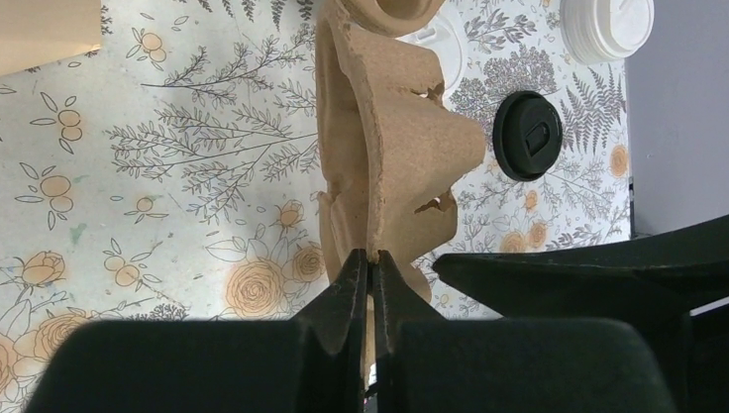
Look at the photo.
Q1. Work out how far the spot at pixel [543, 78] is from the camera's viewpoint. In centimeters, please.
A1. 42.9

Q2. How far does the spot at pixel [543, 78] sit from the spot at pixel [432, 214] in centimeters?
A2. 33.8

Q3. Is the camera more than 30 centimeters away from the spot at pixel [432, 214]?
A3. no

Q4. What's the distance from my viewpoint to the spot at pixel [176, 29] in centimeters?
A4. 25.2

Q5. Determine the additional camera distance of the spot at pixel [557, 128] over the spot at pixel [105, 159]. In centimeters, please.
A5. 17.7

